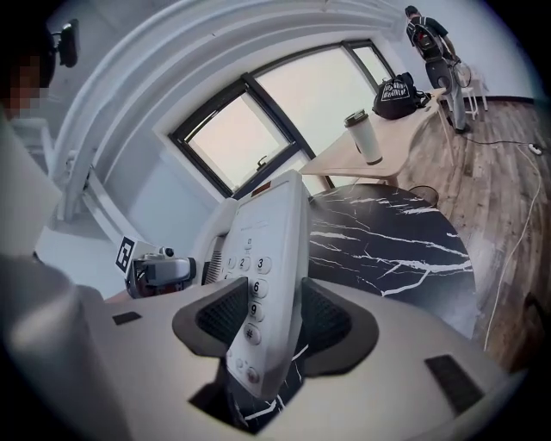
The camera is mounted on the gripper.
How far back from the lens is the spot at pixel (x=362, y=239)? ~27.9 cm
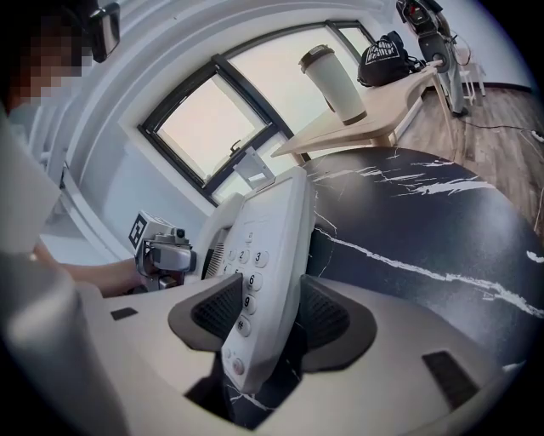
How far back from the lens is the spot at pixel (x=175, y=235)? ~19.9 cm
